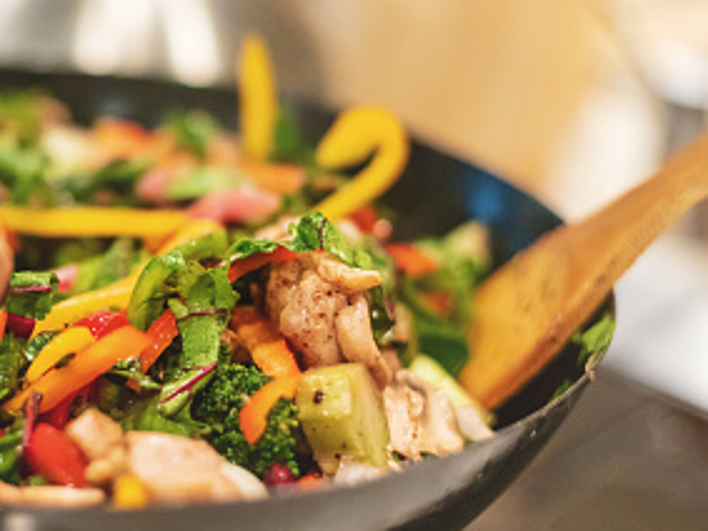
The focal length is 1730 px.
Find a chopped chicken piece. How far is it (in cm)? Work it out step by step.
Location: (419, 419)
Endpoints: (391, 379), (444, 454)
Size in the image = √((444 − 391)² + (454 − 379)²) = 92 px
Real size ≈ 2.7 cm
Depth = focal length × real size ÷ size in the image = 1730 × 2.7 ÷ 92 = 50.8 cm
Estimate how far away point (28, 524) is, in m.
0.401
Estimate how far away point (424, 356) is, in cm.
56.5
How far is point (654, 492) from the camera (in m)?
0.613
